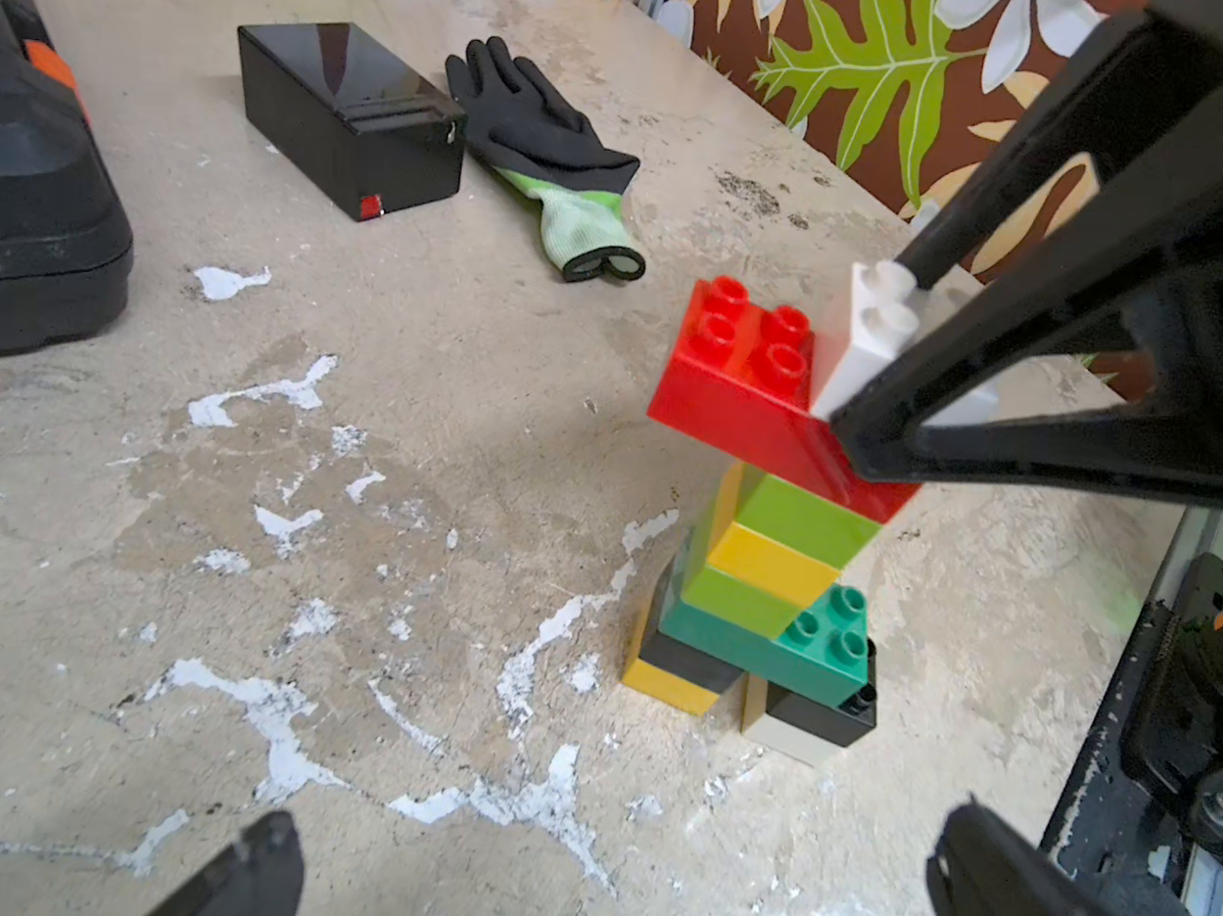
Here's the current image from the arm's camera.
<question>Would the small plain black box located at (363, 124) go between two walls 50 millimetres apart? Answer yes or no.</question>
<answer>No</answer>
